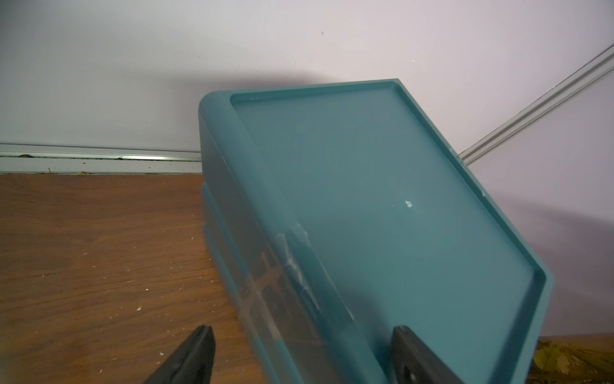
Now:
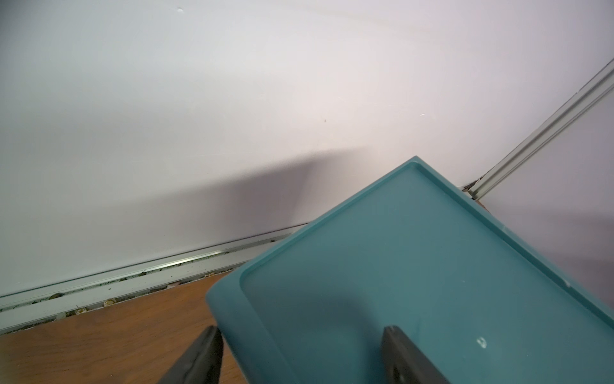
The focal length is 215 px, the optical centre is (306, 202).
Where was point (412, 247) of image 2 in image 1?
[369, 129]
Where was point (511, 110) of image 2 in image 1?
[489, 88]
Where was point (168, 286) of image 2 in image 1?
[145, 174]
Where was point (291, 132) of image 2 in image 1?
[288, 38]
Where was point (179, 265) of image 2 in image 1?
[158, 160]
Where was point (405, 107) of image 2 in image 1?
[397, 48]
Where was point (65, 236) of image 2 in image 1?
[44, 83]
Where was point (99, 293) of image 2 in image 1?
[72, 164]
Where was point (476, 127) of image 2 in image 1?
[456, 97]
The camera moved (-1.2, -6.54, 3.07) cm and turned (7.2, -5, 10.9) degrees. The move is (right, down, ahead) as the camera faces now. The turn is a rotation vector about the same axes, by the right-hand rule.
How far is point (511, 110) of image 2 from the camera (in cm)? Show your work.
Same point in image 1: (489, 88)
Lens distortion: small, but non-square pixels can throw off triangulation
Estimated depth ≈ 35.7 cm
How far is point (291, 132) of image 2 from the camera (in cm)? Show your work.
Same point in image 1: (288, 38)
Lens distortion: small, but non-square pixels can throw off triangulation
Estimated depth ≈ 22.7 cm
